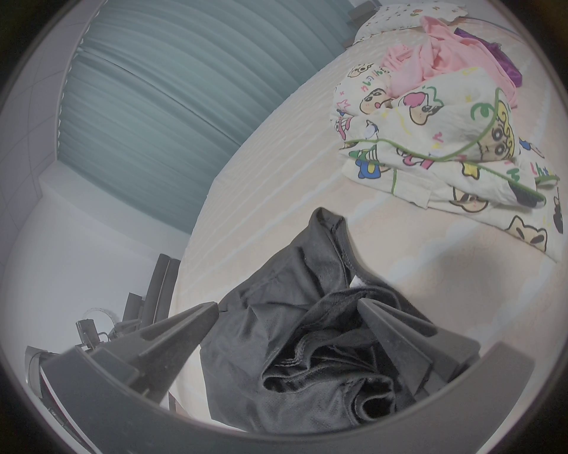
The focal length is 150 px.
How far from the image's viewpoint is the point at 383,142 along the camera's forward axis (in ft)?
0.397

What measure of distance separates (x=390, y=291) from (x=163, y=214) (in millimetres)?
2473

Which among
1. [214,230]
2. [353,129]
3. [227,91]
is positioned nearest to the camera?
[353,129]

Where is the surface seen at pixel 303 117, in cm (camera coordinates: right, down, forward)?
(6.3, -34.6, 41.8)

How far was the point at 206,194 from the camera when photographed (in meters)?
1.710

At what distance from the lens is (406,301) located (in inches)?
3.51

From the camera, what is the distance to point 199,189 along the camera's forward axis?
1649 millimetres

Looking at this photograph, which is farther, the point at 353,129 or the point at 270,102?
the point at 270,102

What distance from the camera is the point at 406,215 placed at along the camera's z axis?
0.120 metres

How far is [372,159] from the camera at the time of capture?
0.419 feet

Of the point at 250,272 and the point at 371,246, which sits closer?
the point at 371,246

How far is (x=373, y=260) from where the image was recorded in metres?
0.127

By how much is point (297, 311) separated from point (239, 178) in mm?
554

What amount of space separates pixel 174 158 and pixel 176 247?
1.266 meters

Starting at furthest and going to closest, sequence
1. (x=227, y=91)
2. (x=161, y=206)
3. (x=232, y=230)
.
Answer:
(x=161, y=206) → (x=227, y=91) → (x=232, y=230)

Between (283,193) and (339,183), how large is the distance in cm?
11.9

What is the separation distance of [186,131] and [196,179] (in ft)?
1.775

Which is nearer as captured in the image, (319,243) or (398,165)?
(398,165)

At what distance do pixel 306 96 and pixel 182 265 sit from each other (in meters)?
1.012

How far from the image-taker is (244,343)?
6.17 inches

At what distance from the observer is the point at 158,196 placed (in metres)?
1.601

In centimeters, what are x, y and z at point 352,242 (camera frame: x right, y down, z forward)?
(7.2, 1.6, 15.0)

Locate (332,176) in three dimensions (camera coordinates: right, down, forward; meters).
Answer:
(0.072, -0.074, 0.214)
